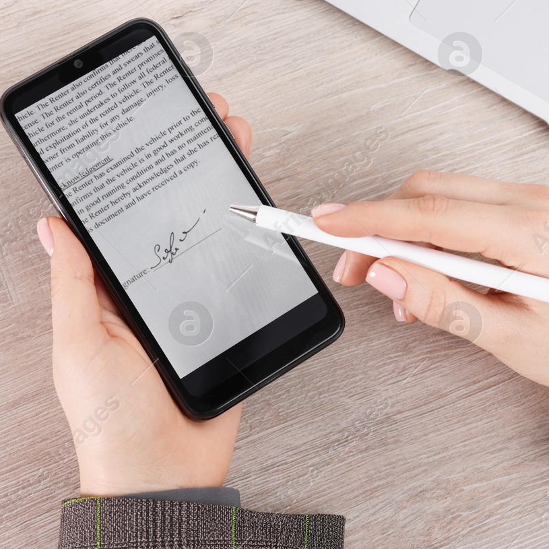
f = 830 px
is the black smartphone at (171, 216) closer than 8 inches to the camera
1. No 2. Yes
Answer: 1.
Check whether the distance from the camera to the spot at pixel (132, 319) is below 8 inches.
1. No 2. Yes
Answer: 1.
What's the camera's distance to the phone frame?
1. 4.7 inches 2. 2.8 inches 3. 12.8 inches 4. 7.8 inches
Answer: 3.
Depth reading at the white stylus?
1. 6.8 inches 2. 11.9 inches
Answer: 2.
From this vantage point, how far off is the spot at pixel (69, 368)?
1. 4.6 inches 2. 12.3 inches 3. 7.5 inches
Answer: 2.
the depth at the spot at pixel (171, 139)?
1. 13.3 inches 2. 4.7 inches 3. 7.9 inches 4. 2.8 inches
Answer: 1.
What is the depth value of the spot at pixel (186, 138)?
1. 13.3 inches 2. 8.1 inches
Answer: 1.
